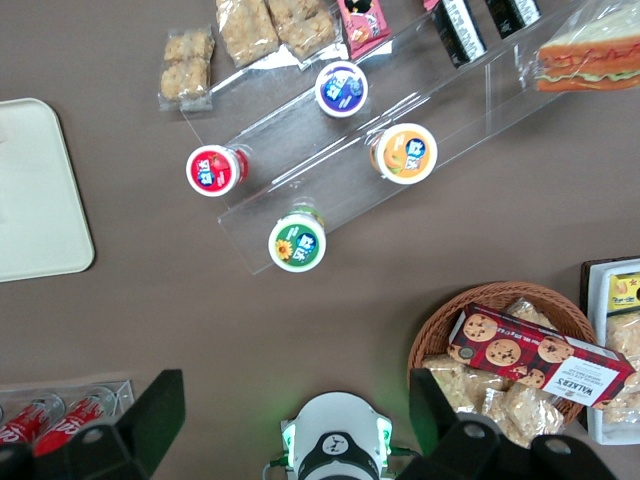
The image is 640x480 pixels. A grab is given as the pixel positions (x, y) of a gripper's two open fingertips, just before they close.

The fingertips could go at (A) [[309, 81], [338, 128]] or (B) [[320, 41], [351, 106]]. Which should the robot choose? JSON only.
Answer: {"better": "A", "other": "finger_hits_object"}

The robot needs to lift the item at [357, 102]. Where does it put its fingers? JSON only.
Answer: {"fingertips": [[307, 80], [374, 85]]}

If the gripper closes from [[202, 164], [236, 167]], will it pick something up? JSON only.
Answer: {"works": false, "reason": "too_narrow"}

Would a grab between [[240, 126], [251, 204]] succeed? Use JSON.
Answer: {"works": false, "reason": "slips"}

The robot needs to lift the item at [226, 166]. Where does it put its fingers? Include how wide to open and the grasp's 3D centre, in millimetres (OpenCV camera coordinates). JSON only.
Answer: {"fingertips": [[213, 137], [225, 201]], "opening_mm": 75, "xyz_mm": [-122, -82, 447]}

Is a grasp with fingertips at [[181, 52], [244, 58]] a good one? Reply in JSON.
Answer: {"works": false, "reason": "finger_hits_object"}

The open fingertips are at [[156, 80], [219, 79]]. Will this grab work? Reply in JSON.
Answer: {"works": true}

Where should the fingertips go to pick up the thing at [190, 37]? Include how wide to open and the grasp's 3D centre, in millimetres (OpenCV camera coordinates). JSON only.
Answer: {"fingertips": [[158, 70], [218, 71]], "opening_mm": 85, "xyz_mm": [-192, -239, 539]}

